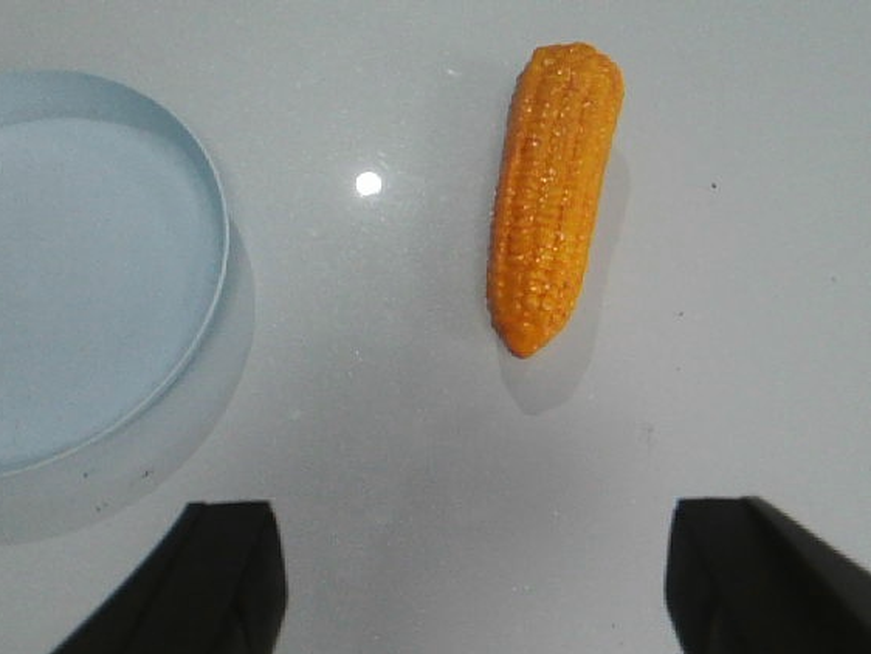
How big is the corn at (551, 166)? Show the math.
Actual size ≈ 13.3 cm
Opposite edges: (512, 352), (578, 44)
Apparent size = sqrt((578 - 512)^2 + (352 - 44)^2) = 315 px
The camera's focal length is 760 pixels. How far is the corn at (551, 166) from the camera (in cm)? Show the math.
Distance from the camera = focal length * actual size / apparent size = 760 * 13.3 / 315 = 32.1 cm
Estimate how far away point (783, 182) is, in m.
0.345
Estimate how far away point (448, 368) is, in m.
0.319
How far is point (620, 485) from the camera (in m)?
0.302
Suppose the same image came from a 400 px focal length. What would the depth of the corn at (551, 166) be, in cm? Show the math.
Distance from the camera = focal length * actual size / apparent size = 400 * 13.3 / 315 = 16.9 cm
